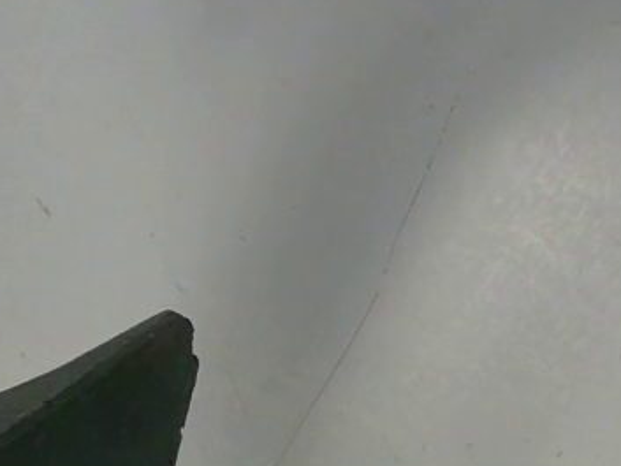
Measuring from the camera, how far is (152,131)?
0.260m

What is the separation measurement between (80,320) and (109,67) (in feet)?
0.329

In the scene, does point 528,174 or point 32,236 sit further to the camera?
point 32,236

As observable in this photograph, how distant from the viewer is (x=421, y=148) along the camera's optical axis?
24.0 centimetres

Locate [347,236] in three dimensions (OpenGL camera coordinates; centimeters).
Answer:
(1.3, -0.1, -25.9)

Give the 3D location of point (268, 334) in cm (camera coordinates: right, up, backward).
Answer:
(-1.5, -3.7, -28.3)

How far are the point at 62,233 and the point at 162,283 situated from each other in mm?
40

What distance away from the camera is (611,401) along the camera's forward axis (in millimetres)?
261

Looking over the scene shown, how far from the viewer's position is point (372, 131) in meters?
0.242

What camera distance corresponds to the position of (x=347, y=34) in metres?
0.231

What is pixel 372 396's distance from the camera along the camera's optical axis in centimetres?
28.4

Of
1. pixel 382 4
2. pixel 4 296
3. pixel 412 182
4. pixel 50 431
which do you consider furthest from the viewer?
pixel 4 296

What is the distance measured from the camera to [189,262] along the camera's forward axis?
0.278 meters

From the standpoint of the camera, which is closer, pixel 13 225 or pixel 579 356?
pixel 579 356

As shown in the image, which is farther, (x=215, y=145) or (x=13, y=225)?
(x=13, y=225)

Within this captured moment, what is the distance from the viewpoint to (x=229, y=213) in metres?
0.266

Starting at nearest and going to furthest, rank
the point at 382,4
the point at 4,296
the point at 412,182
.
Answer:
1. the point at 382,4
2. the point at 412,182
3. the point at 4,296

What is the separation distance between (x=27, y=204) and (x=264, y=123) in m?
0.095

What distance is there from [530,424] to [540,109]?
0.392 ft

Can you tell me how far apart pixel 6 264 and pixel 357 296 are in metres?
0.132

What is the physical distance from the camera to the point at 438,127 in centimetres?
23.6

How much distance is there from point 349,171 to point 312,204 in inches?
0.71

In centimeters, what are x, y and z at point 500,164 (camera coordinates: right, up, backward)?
(6.1, 2.2, -23.6)
